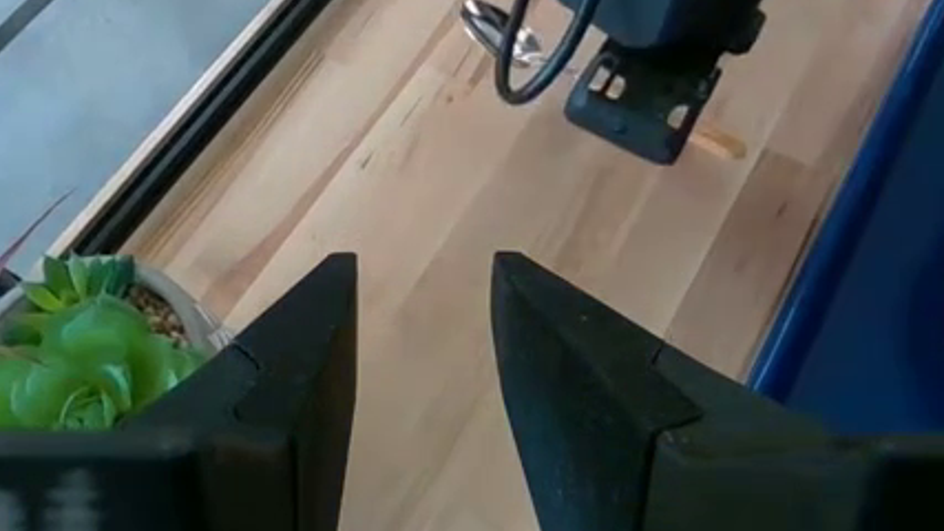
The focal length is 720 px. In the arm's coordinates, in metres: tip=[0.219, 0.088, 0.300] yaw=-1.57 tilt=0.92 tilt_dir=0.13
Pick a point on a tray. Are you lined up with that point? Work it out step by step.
Tray: pixel (856, 359)
Going straight down, the gripper lands at: (494, 517)
Offset right in the image ≈ 0.199 m
Offset up in the image ≈ 0.071 m
Image right, in the arm's axes = (cos(yaw), sin(yaw)) = (cos(-1.57), sin(-1.57)) = (0.001, -1.000)
Image up, in the arm's axes = (-sin(yaw), cos(yaw)) = (1.000, 0.001)
Move = offset right × image right + offset up × image up = 0.199 × (0.001, -1.000) + 0.071 × (1.000, 0.001) = (0.071, -0.199) m
Target = tip + move = (0.219, 0.088) + (0.071, -0.199) = (0.290, -0.111) m
Distance to move = √(0.071² + (-0.199)²) = 0.211 m
Lined up (within 0.02 m)? 0.211 ≥ 0.02, so no
